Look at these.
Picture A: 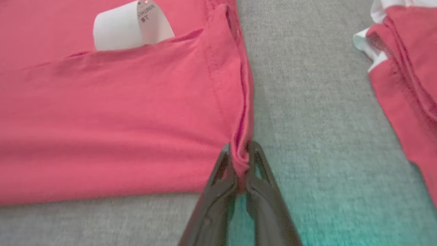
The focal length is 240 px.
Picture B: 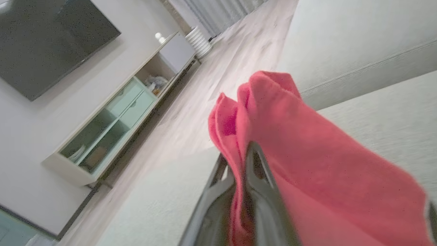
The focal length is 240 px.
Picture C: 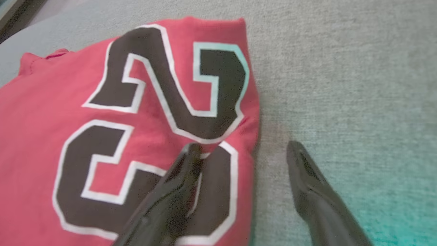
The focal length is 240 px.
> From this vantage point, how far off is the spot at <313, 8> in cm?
13.6 centimeters
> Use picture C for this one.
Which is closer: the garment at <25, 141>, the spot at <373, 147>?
the spot at <373, 147>
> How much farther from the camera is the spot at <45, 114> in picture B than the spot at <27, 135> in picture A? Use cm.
198.8 centimeters
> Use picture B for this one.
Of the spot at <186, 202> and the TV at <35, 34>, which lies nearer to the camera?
the spot at <186, 202>
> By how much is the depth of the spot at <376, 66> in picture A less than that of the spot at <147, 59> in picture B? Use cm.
250.1 centimeters
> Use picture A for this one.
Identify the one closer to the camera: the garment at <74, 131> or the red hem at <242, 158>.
the red hem
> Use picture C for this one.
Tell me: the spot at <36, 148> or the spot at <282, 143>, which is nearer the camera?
the spot at <282, 143>
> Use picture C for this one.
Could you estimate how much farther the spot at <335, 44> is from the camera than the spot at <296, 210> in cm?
3.3 centimeters
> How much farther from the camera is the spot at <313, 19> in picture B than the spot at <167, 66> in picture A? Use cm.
51.4 centimeters
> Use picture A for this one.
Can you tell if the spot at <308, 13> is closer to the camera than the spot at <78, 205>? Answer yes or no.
no
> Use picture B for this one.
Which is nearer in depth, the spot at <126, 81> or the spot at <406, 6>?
the spot at <406, 6>
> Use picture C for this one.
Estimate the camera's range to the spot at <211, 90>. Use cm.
10.0 centimeters
